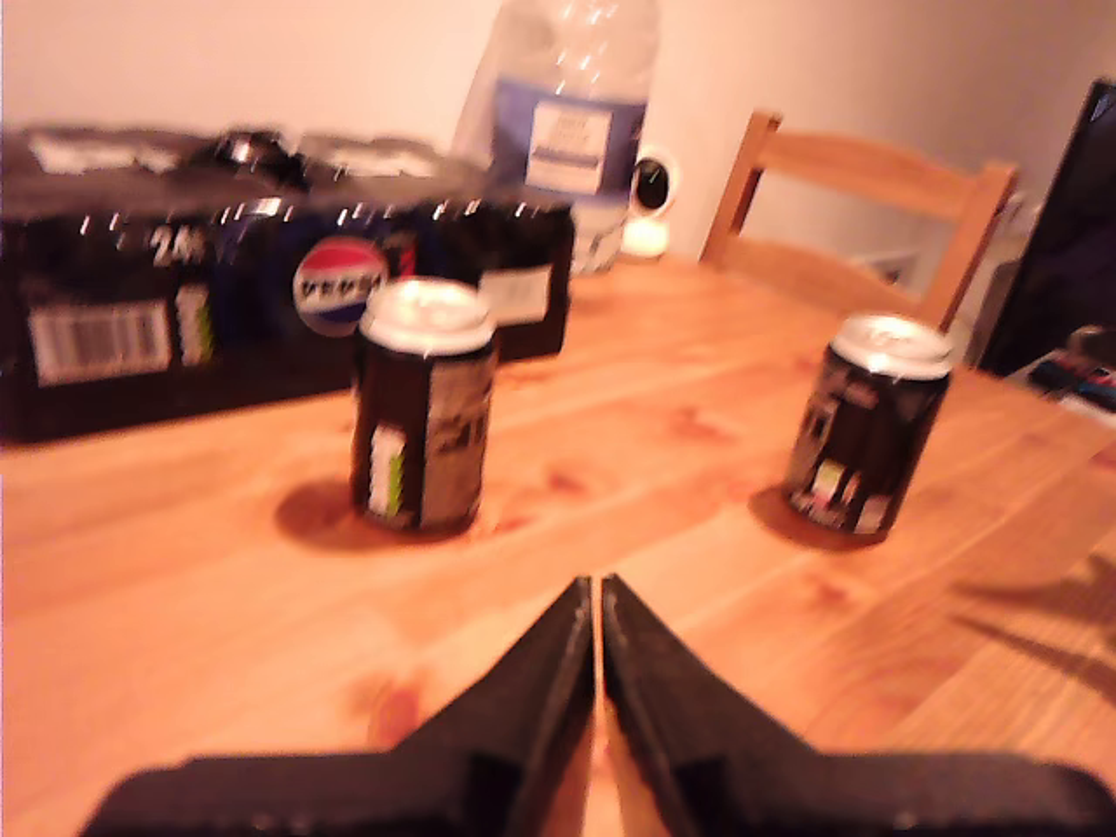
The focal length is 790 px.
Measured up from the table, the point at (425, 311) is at 11 centimeters.
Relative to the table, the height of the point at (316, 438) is 0 centimeters.
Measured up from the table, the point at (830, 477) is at 4 centimeters.
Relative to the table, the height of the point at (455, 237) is 10 centimeters.
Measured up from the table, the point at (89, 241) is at 10 centimeters.
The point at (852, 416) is 8 centimeters above the table.
